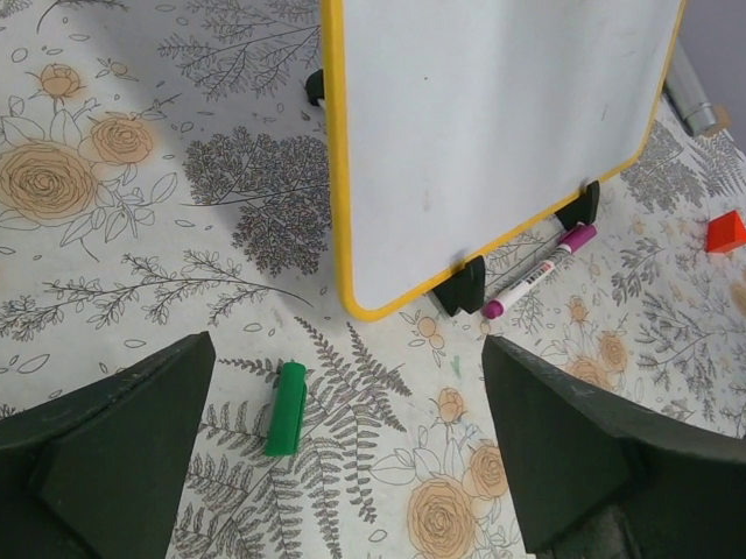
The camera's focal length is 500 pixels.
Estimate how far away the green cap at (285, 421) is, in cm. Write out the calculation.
Actual span ≈ 4.0 cm
Edge pixels: (280, 456), (295, 363)
Span in the image = √((295 − 280)² + (456 − 363)²) = 94 px
Depth = focal length × actual span / span in the image = 500 × 4.0 / 94 = 21.3 cm
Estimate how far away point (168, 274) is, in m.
0.224
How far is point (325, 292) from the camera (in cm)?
25.9
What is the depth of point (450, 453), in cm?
25.6
